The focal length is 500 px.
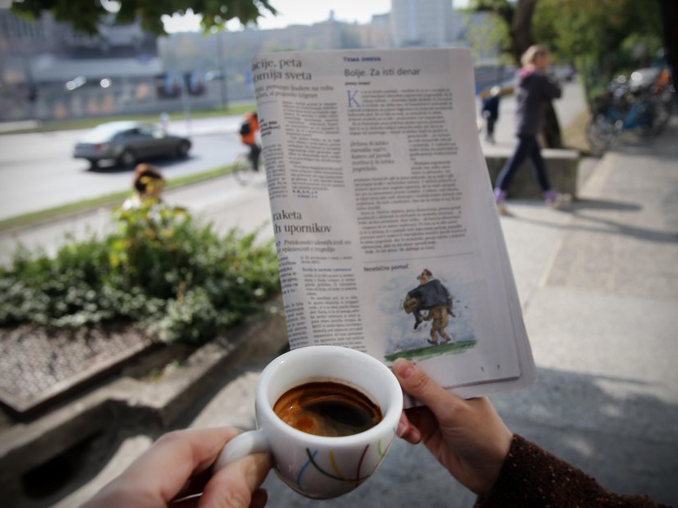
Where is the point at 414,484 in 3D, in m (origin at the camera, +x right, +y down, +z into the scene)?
(0.30, 0.91, 1.97)

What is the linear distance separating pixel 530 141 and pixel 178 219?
3681 mm

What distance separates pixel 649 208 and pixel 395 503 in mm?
5095

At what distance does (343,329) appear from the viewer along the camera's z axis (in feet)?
3.26

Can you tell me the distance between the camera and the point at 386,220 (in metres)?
1.03

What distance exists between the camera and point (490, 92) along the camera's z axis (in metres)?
12.6

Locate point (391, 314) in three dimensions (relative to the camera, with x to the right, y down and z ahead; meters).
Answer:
(0.11, 0.12, 1.02)

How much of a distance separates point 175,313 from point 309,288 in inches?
92.9

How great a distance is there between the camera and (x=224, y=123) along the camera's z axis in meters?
26.0

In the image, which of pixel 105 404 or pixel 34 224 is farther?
pixel 34 224

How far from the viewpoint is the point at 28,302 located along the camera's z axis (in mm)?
3389

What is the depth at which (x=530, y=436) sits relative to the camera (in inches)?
85.8

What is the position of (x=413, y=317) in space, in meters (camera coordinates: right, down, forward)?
(0.15, 0.13, 1.02)

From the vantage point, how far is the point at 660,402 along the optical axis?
2349mm

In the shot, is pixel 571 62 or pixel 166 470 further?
pixel 571 62

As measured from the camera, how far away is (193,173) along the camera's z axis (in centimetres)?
1285

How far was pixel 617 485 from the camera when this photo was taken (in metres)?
1.88

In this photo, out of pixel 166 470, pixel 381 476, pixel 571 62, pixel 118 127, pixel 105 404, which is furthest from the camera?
pixel 571 62

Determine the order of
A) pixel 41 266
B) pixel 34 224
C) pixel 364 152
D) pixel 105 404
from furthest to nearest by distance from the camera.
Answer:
1. pixel 34 224
2. pixel 41 266
3. pixel 105 404
4. pixel 364 152

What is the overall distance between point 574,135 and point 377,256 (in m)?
13.4

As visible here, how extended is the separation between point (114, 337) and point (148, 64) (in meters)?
47.9

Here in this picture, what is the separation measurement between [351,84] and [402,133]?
145 mm

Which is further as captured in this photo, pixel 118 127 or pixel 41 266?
pixel 118 127
